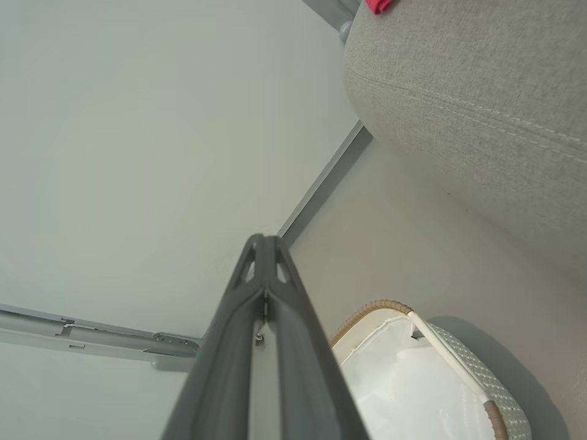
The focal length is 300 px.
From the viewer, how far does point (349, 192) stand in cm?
82.3

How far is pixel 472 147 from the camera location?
224mm

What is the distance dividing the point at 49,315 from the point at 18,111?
583 mm

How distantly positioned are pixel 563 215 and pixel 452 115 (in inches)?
3.80

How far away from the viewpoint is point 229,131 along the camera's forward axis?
0.672m

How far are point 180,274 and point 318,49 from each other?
658 millimetres

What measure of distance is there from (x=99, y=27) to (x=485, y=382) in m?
0.780

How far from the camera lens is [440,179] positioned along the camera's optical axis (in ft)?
1.024

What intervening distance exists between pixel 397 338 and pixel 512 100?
0.366m

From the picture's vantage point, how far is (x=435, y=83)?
24.2 centimetres

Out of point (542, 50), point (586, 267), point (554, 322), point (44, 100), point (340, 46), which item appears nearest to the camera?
point (542, 50)

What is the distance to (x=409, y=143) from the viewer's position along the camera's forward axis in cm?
30.9

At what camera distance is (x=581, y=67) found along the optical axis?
0.153m

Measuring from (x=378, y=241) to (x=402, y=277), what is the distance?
0.356ft

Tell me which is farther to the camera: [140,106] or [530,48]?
[140,106]

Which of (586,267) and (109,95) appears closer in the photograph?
(586,267)

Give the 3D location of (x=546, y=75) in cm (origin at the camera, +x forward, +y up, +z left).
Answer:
(16.8, 7.4, -13.0)

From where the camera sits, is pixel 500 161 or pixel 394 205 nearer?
pixel 500 161

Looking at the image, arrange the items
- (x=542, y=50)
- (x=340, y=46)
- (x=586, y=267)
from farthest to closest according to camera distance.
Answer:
(x=340, y=46)
(x=586, y=267)
(x=542, y=50)

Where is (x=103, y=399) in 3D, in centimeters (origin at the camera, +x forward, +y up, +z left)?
(66.7, -45.8, 48.1)

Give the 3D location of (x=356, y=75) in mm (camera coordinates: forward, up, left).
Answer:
(358, 163, -69)

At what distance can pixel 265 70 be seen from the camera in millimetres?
634

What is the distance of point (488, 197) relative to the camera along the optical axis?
243 millimetres
